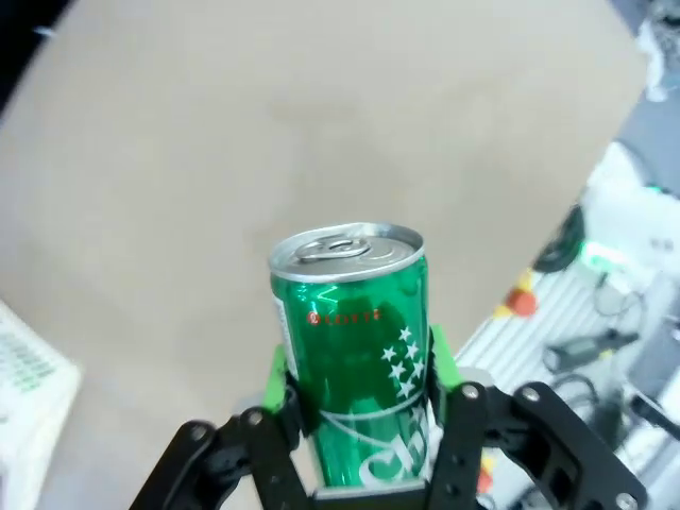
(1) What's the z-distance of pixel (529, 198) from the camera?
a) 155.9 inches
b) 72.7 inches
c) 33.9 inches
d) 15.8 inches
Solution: d)
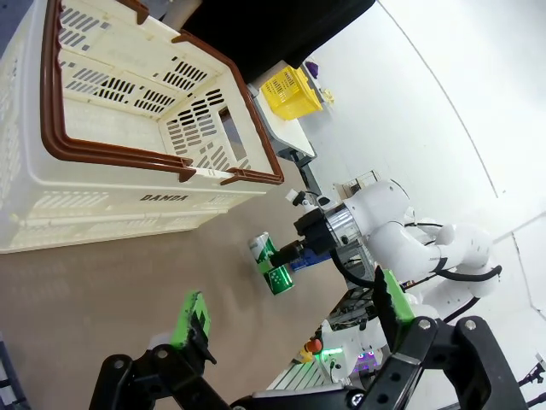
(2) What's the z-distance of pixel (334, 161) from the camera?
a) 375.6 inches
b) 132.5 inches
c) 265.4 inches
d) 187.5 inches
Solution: d)
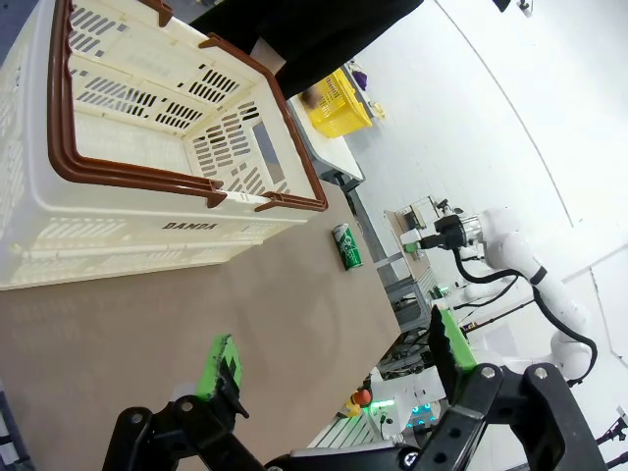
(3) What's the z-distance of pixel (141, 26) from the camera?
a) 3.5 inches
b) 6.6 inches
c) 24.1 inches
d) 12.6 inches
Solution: d)
